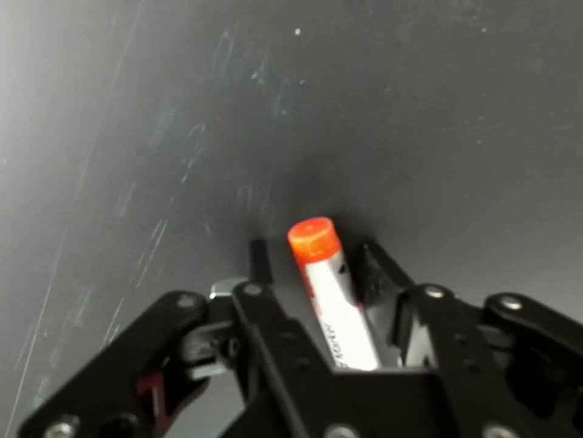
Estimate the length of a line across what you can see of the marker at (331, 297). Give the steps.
Real span: about 1.6 cm
Opposite edges: (312, 305), (352, 290)
Apparent span = sqrt((352 - 312)^2 + (305 - 290)^2) = 43 px
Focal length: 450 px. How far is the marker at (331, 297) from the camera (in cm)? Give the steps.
Distance = focal length * real span / apparent span = 450 * 1.6 / 43 = 16.7 cm
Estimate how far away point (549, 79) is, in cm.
14.4
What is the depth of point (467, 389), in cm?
8.0
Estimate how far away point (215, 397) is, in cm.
20.1
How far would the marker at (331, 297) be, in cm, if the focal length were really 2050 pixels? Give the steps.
Distance = focal length * real span / apparent span = 2050 * 1.6 / 43 = 76.3 cm
